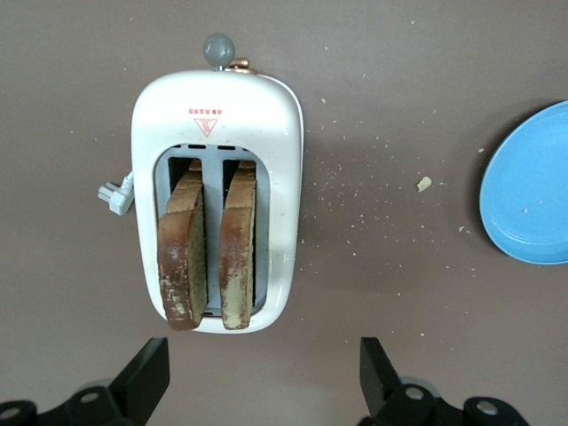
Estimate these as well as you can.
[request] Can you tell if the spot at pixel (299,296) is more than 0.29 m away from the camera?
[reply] yes
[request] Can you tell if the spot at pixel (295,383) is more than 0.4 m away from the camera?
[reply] yes
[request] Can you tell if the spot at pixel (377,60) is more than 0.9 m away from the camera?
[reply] no
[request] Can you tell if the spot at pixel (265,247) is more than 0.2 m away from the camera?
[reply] yes
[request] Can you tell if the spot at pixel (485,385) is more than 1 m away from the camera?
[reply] no
